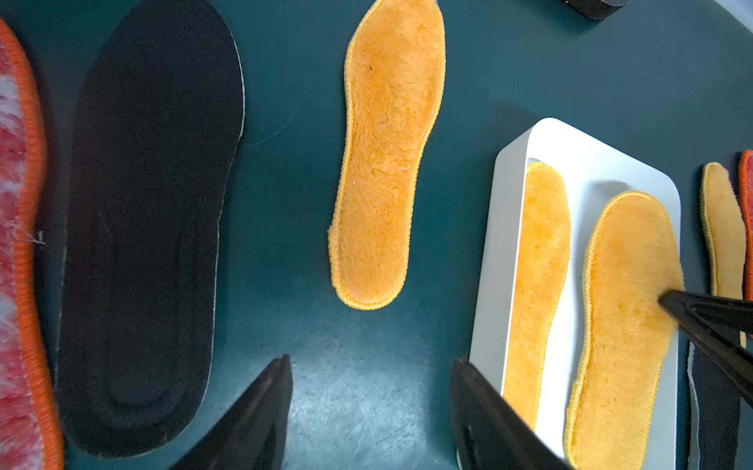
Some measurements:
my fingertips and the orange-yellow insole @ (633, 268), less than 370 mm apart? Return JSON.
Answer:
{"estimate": true}
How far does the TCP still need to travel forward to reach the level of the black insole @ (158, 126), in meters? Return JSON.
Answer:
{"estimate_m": 0.093}
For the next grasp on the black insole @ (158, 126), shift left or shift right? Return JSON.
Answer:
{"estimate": "left"}
